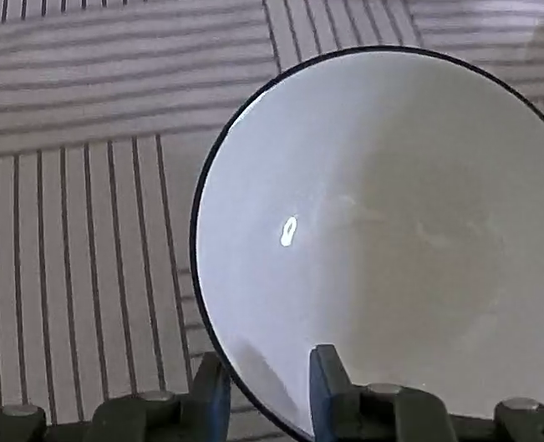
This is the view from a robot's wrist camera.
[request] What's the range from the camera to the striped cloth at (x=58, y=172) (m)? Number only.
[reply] 0.248
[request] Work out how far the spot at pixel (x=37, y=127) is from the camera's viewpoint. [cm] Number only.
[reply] 25.5
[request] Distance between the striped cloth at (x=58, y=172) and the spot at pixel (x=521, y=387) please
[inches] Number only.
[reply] 7.6
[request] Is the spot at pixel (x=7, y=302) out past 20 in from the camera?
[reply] No.
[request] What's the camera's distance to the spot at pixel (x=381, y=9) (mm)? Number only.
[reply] 312
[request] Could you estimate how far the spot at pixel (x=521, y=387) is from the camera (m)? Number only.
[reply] 0.170
